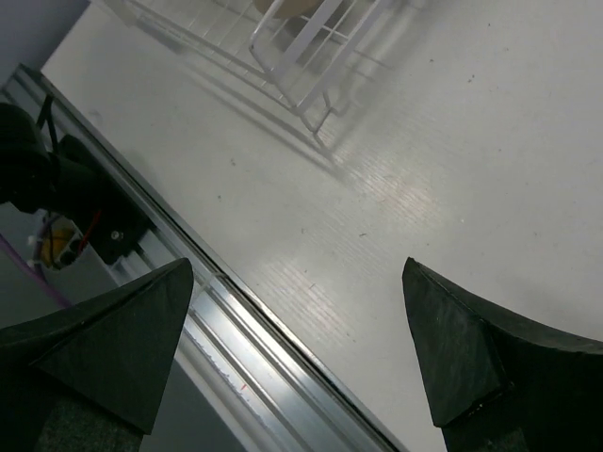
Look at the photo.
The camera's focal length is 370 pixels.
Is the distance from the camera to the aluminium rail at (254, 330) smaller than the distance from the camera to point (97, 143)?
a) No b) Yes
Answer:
b
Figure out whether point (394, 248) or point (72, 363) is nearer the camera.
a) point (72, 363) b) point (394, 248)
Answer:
a
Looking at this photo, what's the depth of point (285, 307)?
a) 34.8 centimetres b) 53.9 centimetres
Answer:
a
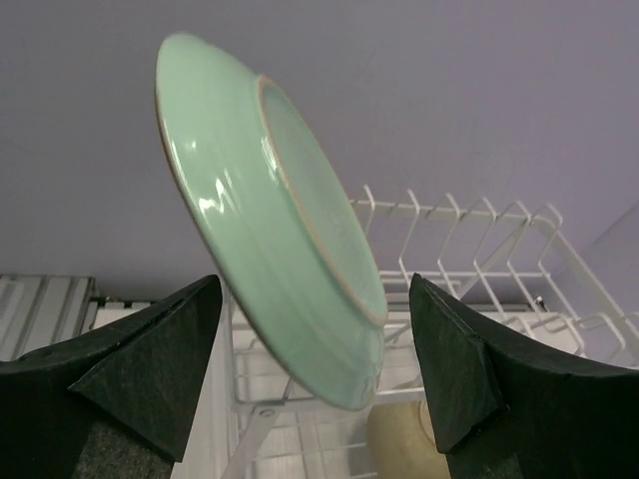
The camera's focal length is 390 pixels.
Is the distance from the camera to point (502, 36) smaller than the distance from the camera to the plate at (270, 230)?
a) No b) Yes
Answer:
a
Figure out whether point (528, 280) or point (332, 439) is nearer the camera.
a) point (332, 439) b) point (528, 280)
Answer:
a
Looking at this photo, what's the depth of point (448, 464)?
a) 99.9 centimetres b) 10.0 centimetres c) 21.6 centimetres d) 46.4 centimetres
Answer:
b
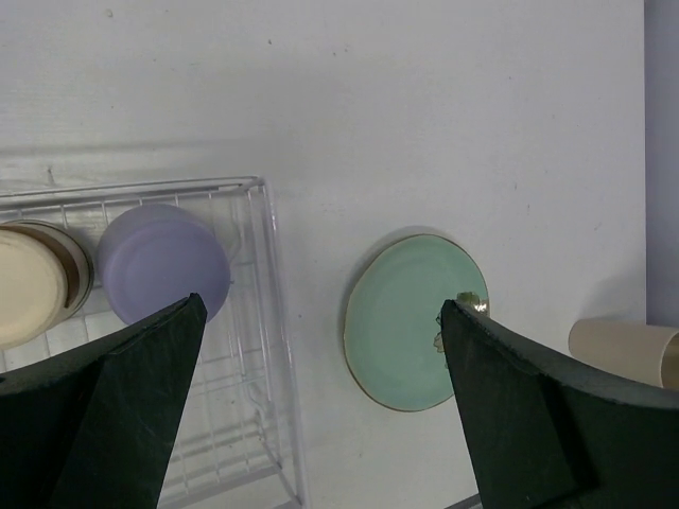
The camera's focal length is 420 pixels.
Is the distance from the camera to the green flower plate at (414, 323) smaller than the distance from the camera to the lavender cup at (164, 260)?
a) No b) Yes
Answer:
a
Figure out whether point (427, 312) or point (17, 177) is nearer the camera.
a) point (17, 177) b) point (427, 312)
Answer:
a
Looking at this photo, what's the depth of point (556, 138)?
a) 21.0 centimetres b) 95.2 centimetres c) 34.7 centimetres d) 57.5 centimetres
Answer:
d
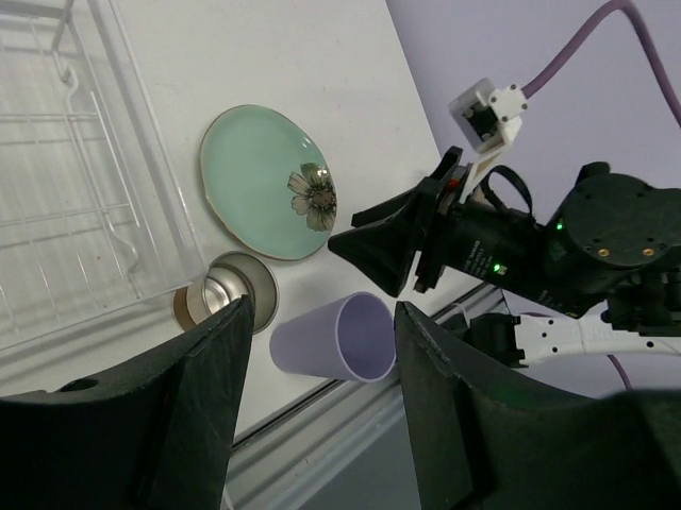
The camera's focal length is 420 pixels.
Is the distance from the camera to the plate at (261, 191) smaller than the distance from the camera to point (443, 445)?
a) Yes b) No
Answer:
b
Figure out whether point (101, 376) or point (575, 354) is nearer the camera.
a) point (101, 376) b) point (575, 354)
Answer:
a
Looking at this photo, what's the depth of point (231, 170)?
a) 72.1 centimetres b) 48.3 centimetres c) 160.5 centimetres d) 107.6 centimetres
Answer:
b
